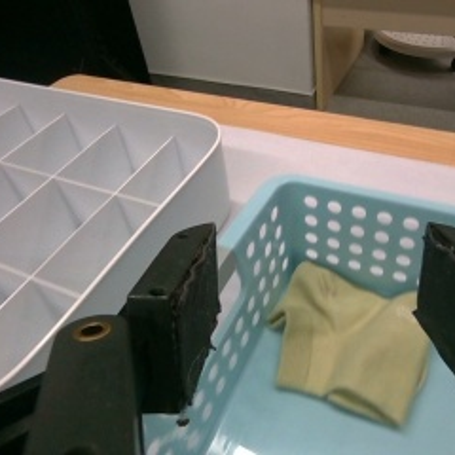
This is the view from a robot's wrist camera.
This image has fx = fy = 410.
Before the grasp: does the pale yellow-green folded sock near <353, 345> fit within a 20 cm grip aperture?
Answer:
Yes.
